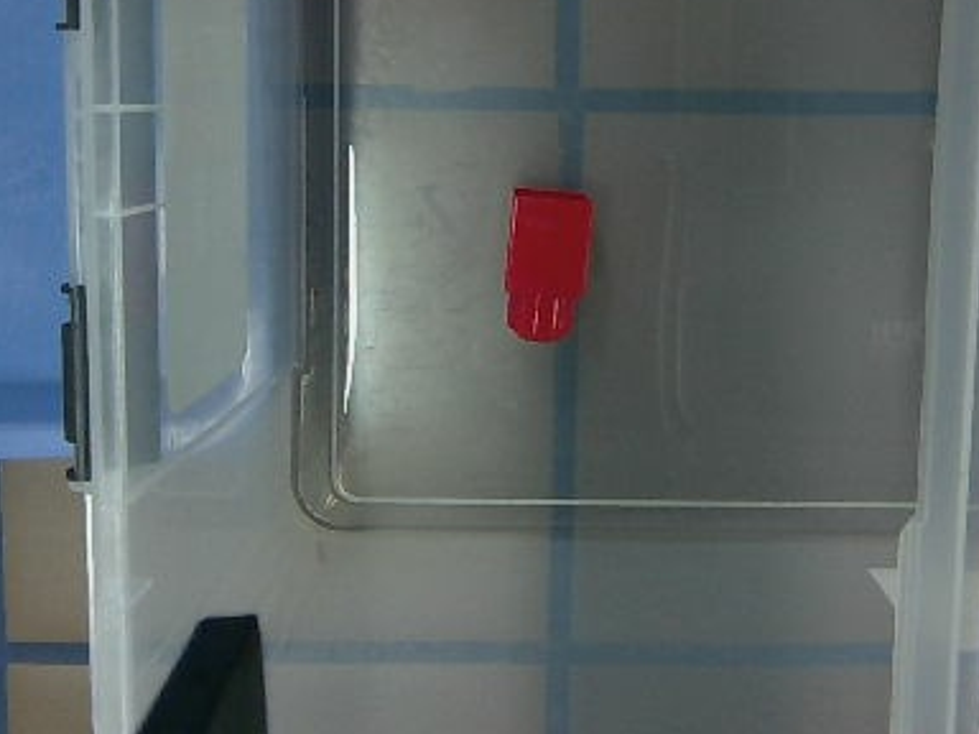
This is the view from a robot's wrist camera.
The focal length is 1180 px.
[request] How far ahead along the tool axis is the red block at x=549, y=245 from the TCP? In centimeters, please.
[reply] Approx. 28.6 cm.
